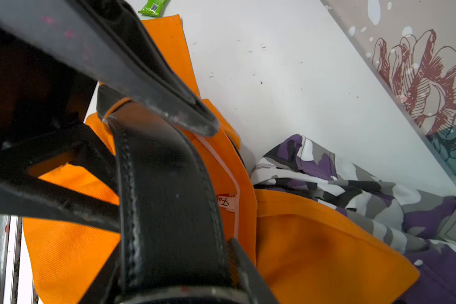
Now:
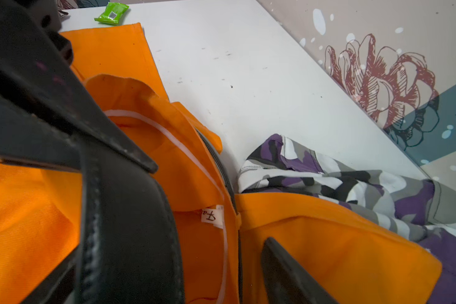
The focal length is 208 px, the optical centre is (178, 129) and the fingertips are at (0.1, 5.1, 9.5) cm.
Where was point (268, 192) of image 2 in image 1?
[272, 190]
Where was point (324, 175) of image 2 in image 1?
[330, 182]
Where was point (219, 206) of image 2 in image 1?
[232, 194]
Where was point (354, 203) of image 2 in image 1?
[353, 210]
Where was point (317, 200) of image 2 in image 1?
[314, 203]
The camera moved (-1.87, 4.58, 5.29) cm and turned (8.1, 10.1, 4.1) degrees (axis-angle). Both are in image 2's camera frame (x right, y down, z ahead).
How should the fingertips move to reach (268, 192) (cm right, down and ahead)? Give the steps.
Same point in image 1: (272, 190)
Lens distortion: small
Corrected for the turn = (272, 190) rotated by (-8.1, -10.1, -4.1) degrees = (239, 213)
Disparity in x = 239 - 268 = -29 px
Pixels from centre = 239 - 178 = 61 px
Depth = (focal length × move right - pixels from centre × move ahead) / disparity = (208 × (-1.87) - 61 × 5.29) / (-29) = (-388.96 - 322.69) / (-29) = -711.65 / (-29) = 24.5 cm
Right of the camera ≈ 10.6 cm
Down from the camera ≈ 6.9 cm
Offset = (right, down, depth) - fingertips = (10.6, 6.9, 24.5) - (0.1, 5.1, 9.5) = (10.5, 1.8, 15.0) cm
Between the fingers? no
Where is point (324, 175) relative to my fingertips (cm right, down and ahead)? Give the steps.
Same point in image 1: (330, 182)
Lens distortion: small
Corrected for the turn = (330, 182) rotated by (-8.1, -10.1, -4.1) degrees = (288, 198)
Disparity in x = 288 - 324 = -36 px
Pixels from centre = 288 - 178 = 110 px
Depth = (focal length × move right - pixels from centre × move ahead) / disparity = (208 × (-1.87) - 110 × 5.29) / (-36) = (-388.96 - 581.9) / (-36) = -970.86 / (-36) = 27.0 cm
Right of the camera ≈ 18.9 cm
Down from the camera ≈ 5.6 cm
Offset = (right, down, depth) - fingertips = (18.9, 5.6, 27.0) - (0.1, 5.1, 9.5) = (18.8, 0.5, 17.5) cm
Between the fingers? no
